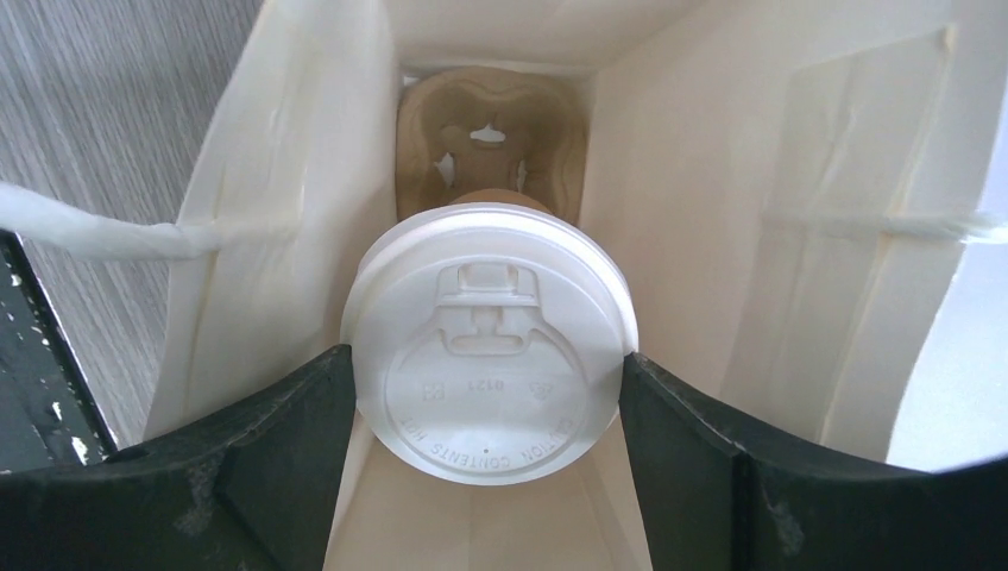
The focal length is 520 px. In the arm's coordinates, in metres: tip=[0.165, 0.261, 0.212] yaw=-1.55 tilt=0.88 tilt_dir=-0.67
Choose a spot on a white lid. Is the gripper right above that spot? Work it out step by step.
White lid: at (491, 321)
Where the gripper would land: (487, 354)
Offset right in the image: about -0.006 m
Offset up in the image: about 0.013 m
Image right, in the arm's axes = (cos(yaw), sin(yaw)) = (cos(-1.55), sin(-1.55)) = (0.021, -1.000)
Image up, in the arm's axes = (-sin(yaw), cos(yaw)) = (1.000, 0.021)
Move = offset right * image right + offset up * image up = -0.006 * (0.021, -1.000) + 0.013 * (1.000, 0.021) = (0.013, 0.006) m
Target = tip + move = (0.165, 0.261) + (0.013, 0.006) = (0.178, 0.267) m
Distance to move = sqrt(0.013^2 + 0.006^2) = 0.014 m
Lined up (within 0.02 m)? 0.014 < 0.02, so yes
